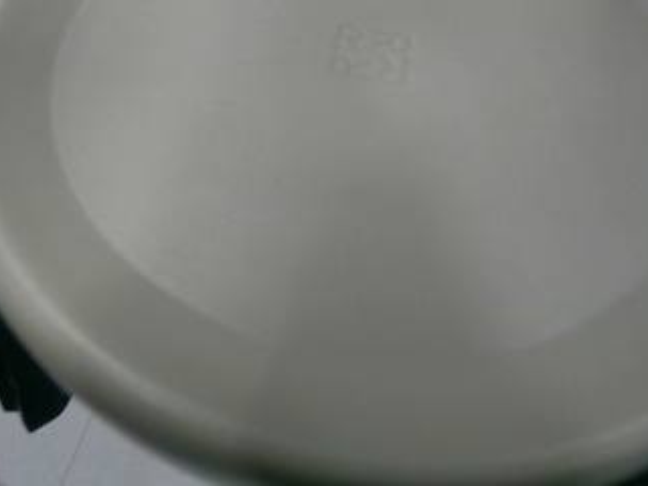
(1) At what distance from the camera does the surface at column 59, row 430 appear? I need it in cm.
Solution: 17.3 cm
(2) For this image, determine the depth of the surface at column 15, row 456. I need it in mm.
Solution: 167 mm
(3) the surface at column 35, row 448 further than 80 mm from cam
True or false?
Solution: true
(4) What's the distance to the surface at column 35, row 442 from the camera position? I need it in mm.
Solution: 170 mm
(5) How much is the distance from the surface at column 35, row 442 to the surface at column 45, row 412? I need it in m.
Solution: 0.129 m
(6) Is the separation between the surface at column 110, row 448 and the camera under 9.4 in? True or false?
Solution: true
